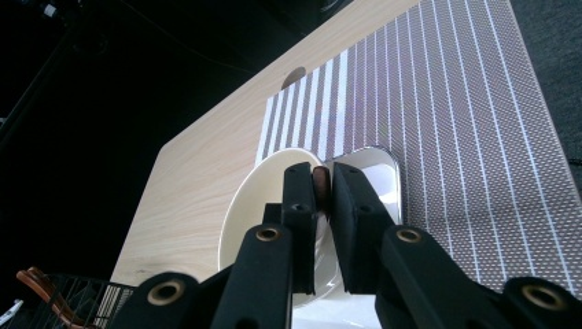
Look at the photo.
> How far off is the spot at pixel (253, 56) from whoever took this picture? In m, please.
approx. 1.611 metres
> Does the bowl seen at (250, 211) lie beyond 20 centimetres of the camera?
yes
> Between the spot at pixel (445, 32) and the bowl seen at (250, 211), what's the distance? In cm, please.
approx. 23.4 centimetres
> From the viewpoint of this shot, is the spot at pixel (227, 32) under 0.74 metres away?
no
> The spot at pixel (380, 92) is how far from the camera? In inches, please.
approx. 11.3 inches
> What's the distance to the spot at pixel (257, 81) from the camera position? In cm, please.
approx. 52.7 centimetres
